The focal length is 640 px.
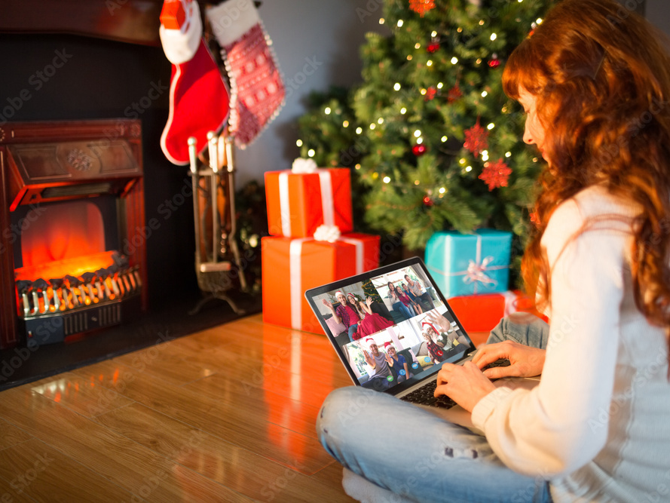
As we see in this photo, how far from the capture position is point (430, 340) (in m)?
1.52

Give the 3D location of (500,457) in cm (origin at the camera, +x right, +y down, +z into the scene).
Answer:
(24, 30, 94)

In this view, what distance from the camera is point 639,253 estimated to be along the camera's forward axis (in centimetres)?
80

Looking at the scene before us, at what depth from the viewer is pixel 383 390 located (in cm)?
136

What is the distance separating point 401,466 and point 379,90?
2.30 m

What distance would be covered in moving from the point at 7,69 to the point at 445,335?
79.9 inches

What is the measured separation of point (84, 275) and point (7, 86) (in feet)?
2.65

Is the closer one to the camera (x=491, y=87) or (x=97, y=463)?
(x=97, y=463)

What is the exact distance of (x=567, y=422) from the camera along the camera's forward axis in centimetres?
81

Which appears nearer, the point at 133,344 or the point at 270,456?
the point at 270,456

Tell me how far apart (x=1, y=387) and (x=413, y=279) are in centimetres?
147

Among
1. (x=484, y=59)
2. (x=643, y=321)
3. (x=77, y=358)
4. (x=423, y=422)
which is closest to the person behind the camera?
(x=643, y=321)

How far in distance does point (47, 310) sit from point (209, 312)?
0.74 meters

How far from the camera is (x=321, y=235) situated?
9.09ft

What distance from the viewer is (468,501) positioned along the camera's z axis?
1026mm

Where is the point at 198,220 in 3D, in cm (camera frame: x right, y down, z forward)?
(-63, -14, 293)

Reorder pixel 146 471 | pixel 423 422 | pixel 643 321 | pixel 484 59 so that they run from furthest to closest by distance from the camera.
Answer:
pixel 484 59, pixel 146 471, pixel 423 422, pixel 643 321

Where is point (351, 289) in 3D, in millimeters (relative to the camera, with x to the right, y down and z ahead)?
(37, 85, 1442)

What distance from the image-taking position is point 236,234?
10.7 feet

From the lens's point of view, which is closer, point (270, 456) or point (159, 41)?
point (270, 456)

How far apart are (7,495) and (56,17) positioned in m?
1.76

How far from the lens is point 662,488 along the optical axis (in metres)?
0.92

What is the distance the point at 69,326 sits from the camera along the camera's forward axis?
258 cm
